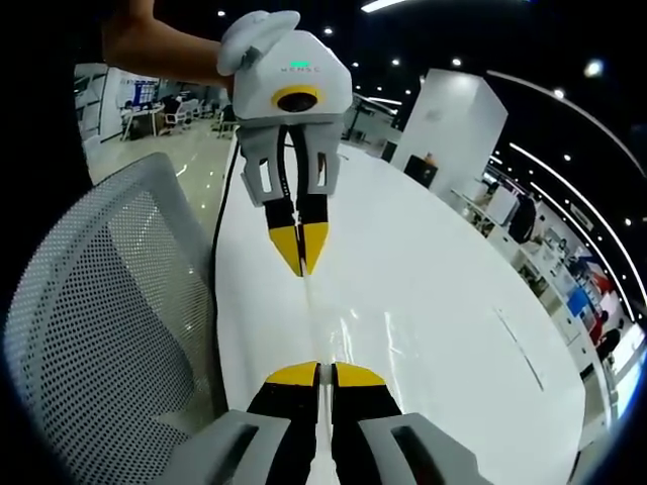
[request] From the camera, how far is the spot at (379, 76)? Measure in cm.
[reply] approx. 339.6 cm
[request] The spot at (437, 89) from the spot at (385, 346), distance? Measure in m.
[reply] approx. 2.756 m
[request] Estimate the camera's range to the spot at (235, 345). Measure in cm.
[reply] approx. 19.2 cm
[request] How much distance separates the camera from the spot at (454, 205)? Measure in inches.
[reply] approx. 83.3 in
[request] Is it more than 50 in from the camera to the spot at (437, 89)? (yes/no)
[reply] yes
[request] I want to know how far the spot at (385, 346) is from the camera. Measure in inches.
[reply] approx. 9.9 in
